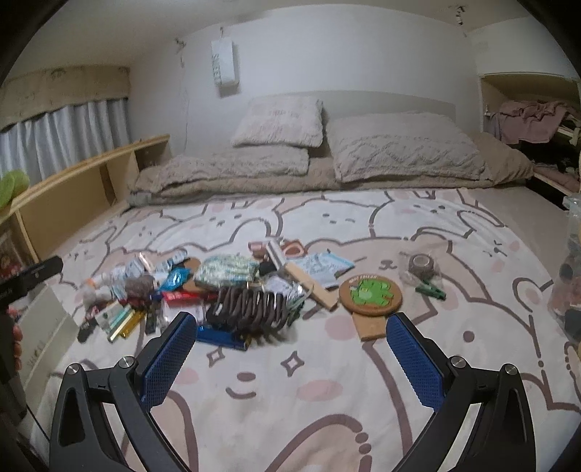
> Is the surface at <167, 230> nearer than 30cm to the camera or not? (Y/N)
N
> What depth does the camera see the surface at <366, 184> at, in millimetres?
742
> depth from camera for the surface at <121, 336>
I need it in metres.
0.280
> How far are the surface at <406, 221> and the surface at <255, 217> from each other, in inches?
15.7
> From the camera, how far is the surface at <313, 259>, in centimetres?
38.5
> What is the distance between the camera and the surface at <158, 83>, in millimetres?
901
